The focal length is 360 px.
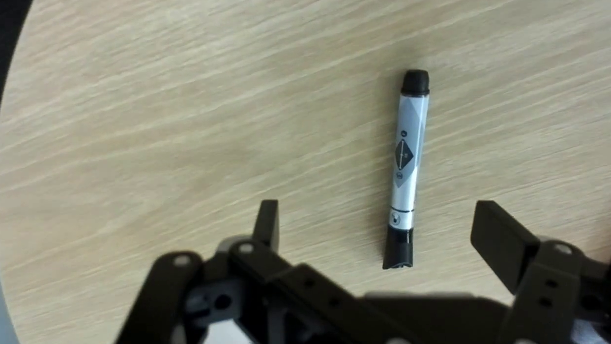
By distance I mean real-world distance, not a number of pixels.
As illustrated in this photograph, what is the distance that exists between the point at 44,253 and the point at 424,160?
291 mm

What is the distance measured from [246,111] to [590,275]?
182 mm

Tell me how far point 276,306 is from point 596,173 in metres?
0.232

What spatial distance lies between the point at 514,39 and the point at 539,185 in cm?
9.5

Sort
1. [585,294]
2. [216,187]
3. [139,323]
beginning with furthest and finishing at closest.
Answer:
[216,187] > [585,294] > [139,323]

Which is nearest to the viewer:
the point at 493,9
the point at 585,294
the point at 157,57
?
the point at 585,294

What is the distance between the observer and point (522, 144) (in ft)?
0.723

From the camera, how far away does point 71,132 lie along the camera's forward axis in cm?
23.8

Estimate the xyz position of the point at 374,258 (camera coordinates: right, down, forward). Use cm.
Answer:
(5.0, 6.3, 26.3)

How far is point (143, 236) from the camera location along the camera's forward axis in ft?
0.878

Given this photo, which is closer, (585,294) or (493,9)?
(585,294)

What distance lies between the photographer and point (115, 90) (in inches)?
8.85

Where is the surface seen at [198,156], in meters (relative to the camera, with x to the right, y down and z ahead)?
(-0.070, -0.010, 0.239)

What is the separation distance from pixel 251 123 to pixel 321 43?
0.211ft

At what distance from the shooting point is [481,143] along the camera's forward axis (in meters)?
0.222

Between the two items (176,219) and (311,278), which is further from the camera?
(176,219)

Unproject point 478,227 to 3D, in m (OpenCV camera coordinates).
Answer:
(0.074, 0.024, 0.155)

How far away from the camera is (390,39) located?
0.661ft

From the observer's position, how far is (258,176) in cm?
24.2

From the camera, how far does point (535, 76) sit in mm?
204

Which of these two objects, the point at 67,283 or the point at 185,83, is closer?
the point at 185,83

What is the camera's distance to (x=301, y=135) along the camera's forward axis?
0.228m

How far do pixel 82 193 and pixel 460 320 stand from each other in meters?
0.259
